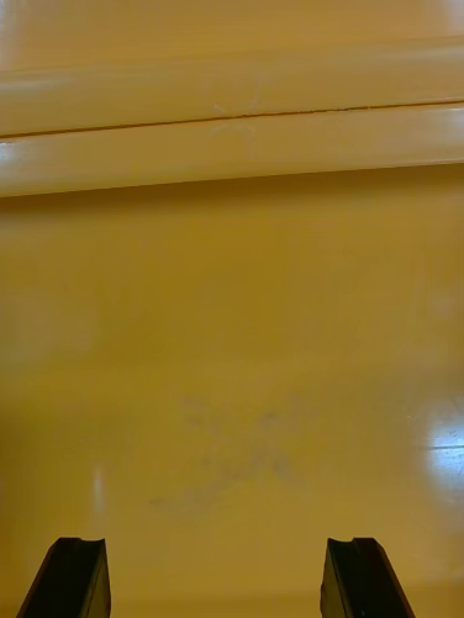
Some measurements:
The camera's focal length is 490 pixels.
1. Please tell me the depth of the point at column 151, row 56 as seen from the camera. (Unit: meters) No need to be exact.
About 0.18 m.
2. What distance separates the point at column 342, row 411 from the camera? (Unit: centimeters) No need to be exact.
Around 23 cm.
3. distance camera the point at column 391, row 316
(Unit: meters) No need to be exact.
Roughly 0.22 m from the viewpoint.
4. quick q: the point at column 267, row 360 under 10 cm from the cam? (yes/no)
no
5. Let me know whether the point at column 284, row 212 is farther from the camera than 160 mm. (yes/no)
yes
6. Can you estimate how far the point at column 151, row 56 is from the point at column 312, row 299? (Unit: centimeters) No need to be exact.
The distance is about 11 cm.
